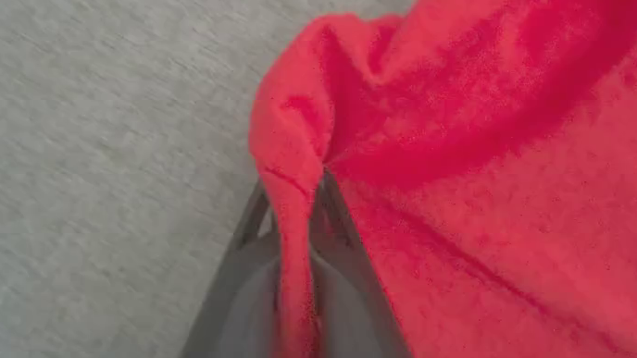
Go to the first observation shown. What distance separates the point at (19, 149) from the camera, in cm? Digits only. 11.4
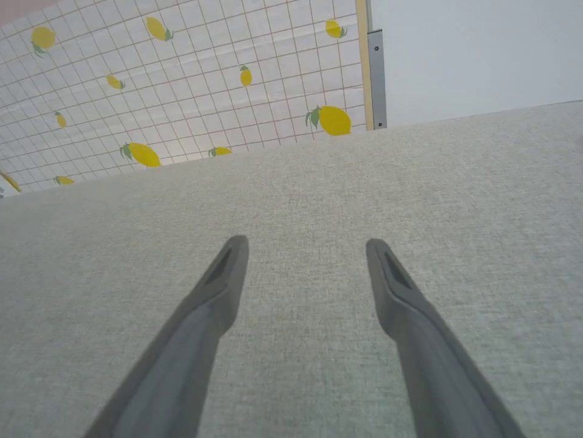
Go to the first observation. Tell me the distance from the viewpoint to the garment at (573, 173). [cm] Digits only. 12.3
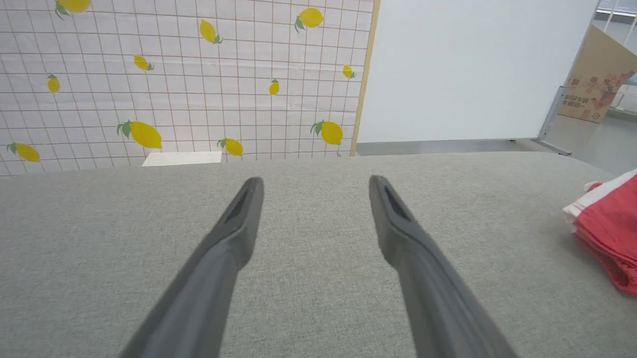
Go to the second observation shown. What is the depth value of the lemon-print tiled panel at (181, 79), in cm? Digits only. 77.0
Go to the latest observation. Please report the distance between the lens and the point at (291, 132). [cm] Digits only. 89.0
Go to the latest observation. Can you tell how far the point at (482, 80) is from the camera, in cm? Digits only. 114.1
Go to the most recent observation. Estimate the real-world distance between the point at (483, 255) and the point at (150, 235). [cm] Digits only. 30.8
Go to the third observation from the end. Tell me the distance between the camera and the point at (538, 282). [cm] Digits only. 11.9
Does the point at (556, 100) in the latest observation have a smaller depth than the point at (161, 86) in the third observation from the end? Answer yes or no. no
